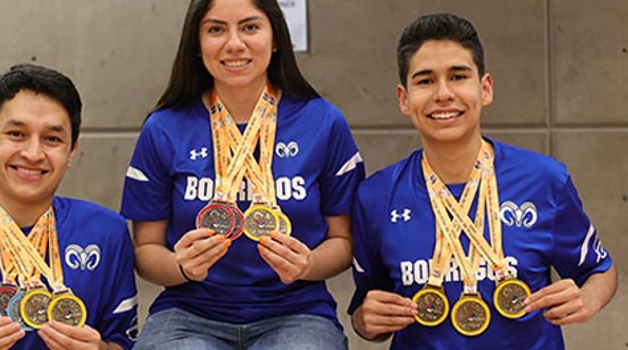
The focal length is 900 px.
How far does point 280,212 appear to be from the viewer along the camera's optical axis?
264cm

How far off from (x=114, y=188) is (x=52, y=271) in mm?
1498

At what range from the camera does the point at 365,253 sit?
2704 mm

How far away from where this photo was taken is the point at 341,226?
2776mm

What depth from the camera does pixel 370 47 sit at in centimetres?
399

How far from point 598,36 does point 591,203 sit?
72cm

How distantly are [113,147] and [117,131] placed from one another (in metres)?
0.07

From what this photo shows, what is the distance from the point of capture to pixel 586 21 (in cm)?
404

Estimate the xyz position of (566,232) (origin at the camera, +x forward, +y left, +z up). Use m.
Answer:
(2.66, -0.73, -0.17)

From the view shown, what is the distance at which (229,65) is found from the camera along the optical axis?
8.89 feet

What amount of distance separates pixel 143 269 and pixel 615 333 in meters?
2.30

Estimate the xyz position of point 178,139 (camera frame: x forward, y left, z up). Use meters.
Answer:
(2.76, 0.42, 0.11)

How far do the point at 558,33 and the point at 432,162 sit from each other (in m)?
1.61

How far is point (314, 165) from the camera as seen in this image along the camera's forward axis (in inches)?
107

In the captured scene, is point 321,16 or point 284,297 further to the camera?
point 321,16

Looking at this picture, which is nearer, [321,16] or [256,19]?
[256,19]

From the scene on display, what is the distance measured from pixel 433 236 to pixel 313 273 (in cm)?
36

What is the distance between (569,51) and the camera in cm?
403

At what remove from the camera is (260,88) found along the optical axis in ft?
9.27

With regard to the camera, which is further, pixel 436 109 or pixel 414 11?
pixel 414 11

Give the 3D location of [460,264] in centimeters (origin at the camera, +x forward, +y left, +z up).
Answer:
(254, -41, -25)
